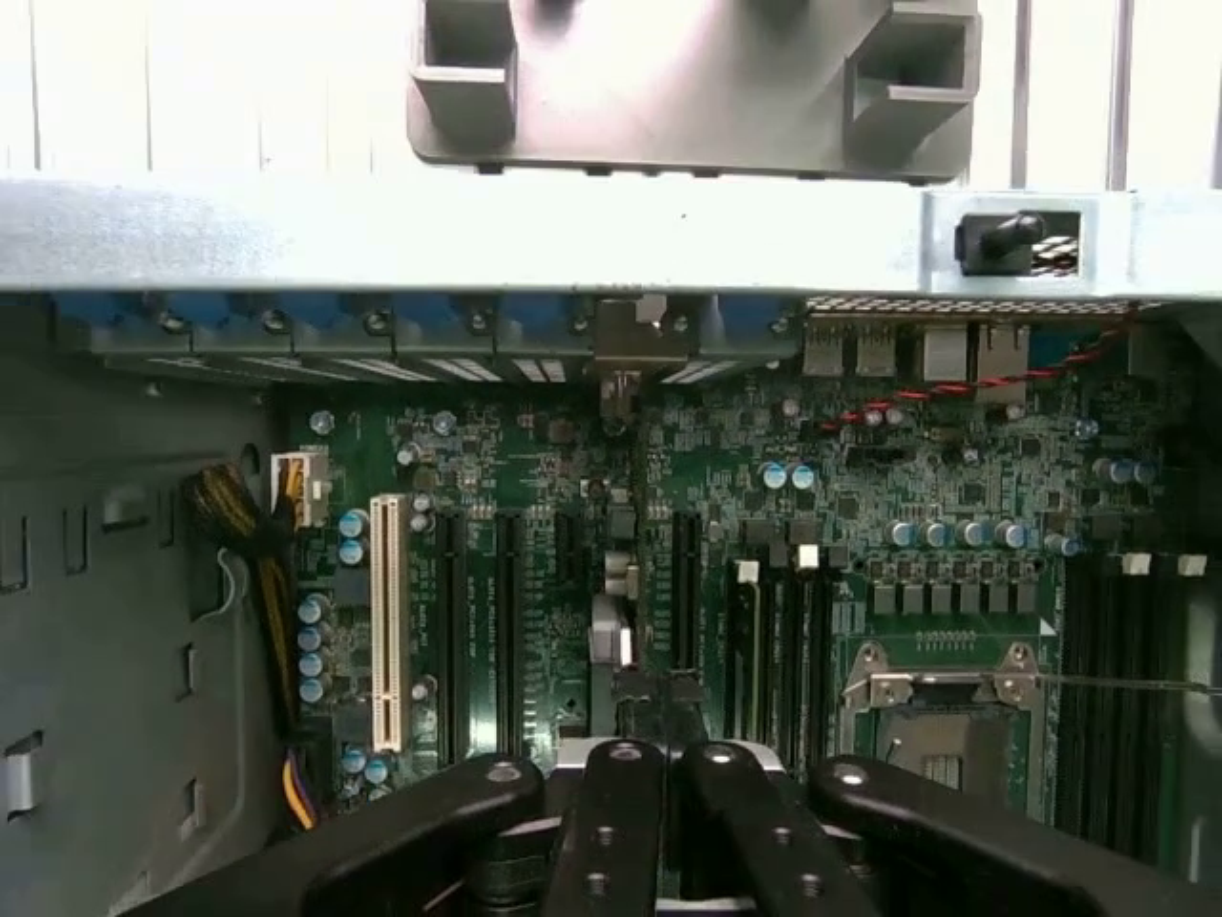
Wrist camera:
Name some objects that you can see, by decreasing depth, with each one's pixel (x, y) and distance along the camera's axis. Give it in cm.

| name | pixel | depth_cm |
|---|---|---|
| green computer motherboard | [890, 585] | 26.6 |
| gray plastic tray | [863, 88] | 26.5 |
| red wire | [1106, 339] | 25.3 |
| black cable bundle | [220, 503] | 19.1 |

